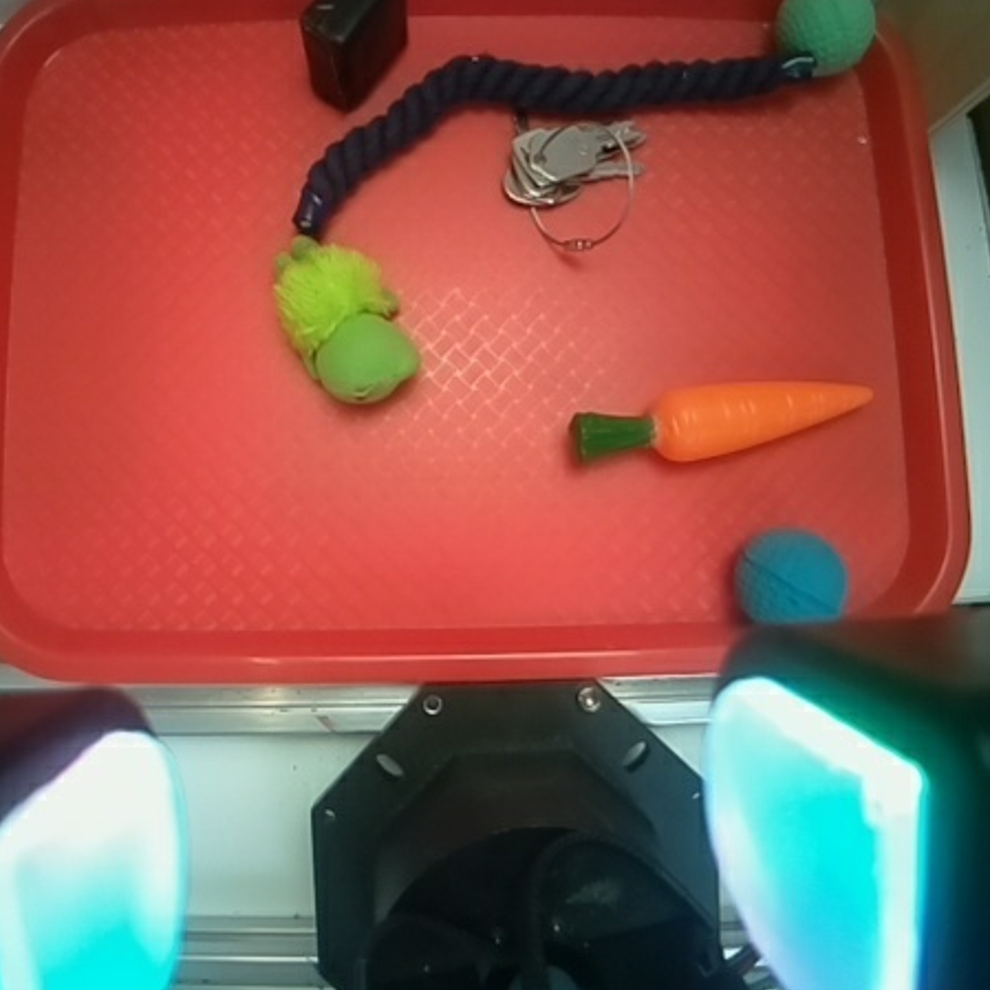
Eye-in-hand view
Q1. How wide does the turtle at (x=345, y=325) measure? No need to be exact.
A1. 4 cm

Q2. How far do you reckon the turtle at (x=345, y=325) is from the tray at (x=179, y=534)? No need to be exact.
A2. 11 cm

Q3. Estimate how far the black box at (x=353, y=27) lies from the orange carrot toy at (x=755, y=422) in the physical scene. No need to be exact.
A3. 22 cm

